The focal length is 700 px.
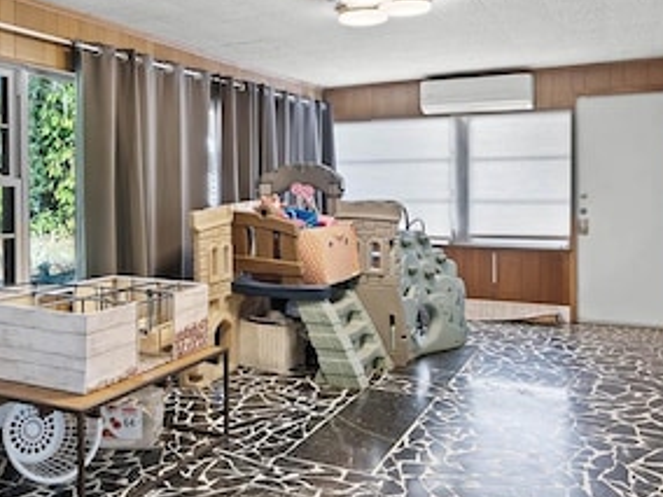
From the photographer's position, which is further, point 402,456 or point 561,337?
point 561,337

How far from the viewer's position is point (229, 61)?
5.47 m

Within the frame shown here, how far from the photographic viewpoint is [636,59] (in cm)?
620

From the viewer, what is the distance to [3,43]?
3.45 metres

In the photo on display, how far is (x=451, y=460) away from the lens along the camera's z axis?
3417 millimetres

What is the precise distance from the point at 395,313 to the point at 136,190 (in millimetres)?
2058

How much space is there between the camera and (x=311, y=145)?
688 centimetres

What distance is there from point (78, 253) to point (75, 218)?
21 centimetres

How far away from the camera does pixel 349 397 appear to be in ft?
14.3

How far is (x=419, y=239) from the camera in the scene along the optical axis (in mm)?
5567

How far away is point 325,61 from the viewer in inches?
226

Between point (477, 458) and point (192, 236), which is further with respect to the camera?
point (192, 236)

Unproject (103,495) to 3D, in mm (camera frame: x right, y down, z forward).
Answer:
(-974, 1042, 2921)

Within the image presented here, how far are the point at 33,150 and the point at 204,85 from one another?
1.54m

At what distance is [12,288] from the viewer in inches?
130

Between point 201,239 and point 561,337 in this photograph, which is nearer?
point 201,239

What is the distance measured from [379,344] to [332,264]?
0.66 m

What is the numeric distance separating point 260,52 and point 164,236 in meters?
1.63

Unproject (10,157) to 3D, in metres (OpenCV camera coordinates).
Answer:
(-1.78, -0.50, 3.63)

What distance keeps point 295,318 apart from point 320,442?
5.22ft

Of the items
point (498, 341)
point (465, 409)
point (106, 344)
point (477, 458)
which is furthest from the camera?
point (498, 341)

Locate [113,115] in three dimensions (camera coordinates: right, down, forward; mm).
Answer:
(-1334, -809, 4049)

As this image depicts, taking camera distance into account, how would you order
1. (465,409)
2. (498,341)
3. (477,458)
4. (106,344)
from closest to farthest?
(106,344) < (477,458) < (465,409) < (498,341)
